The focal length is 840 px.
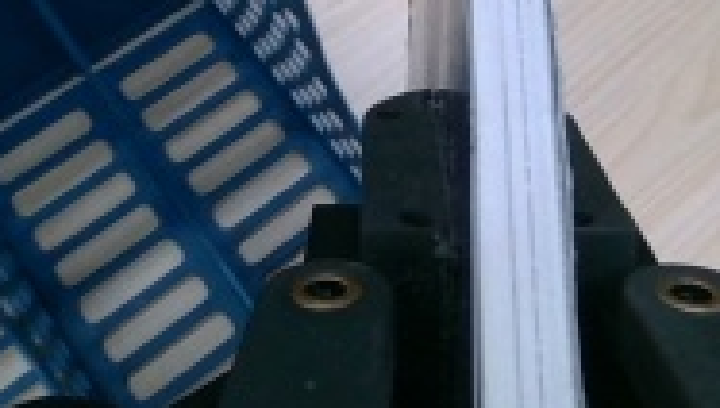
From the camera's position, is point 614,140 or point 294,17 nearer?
point 294,17

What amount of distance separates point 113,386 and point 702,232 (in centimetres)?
31.8

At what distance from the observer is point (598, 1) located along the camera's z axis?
496 mm

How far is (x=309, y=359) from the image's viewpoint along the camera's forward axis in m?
0.067

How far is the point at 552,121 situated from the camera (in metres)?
0.072

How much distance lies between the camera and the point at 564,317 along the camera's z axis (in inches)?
2.65

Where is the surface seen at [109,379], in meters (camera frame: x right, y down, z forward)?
(-0.124, 0.086, 0.430)

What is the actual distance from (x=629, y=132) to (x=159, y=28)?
0.281 metres

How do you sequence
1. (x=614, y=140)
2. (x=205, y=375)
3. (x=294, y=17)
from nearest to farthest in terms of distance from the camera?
(x=294, y=17) < (x=205, y=375) < (x=614, y=140)

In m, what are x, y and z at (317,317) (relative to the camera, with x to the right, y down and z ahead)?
(-0.003, 0.009, 0.072)

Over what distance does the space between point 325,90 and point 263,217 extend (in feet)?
0.323

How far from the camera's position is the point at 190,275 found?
0.445 m

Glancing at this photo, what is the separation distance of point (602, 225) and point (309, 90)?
0.338m

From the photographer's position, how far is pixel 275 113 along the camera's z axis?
1.553 feet

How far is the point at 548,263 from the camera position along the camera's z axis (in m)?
0.068

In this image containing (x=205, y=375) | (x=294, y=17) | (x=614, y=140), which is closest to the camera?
(x=294, y=17)

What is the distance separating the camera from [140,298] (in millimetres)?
442

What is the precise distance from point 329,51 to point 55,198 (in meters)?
0.172

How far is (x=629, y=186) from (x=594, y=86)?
6.3 cm

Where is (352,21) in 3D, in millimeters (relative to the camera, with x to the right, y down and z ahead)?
(-4, -110, 494)

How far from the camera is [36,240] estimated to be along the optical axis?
45.3 cm

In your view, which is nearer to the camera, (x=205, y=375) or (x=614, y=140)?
(x=205, y=375)
